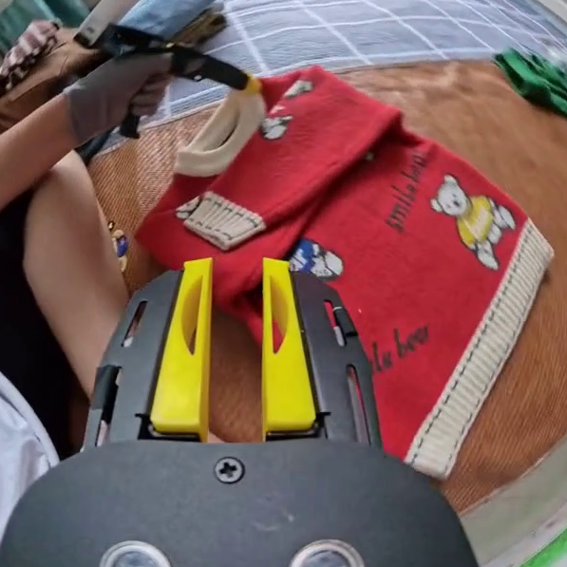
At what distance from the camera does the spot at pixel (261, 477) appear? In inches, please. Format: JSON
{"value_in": 1.8}
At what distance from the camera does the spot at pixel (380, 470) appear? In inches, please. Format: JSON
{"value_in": 1.9}
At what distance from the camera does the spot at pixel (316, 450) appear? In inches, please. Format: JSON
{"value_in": 2.0}
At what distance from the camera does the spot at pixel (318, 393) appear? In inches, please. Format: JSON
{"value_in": 2.8}
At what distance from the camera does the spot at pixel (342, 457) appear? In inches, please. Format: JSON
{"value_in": 2.0}
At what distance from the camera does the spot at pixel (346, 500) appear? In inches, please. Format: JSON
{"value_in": 1.7}
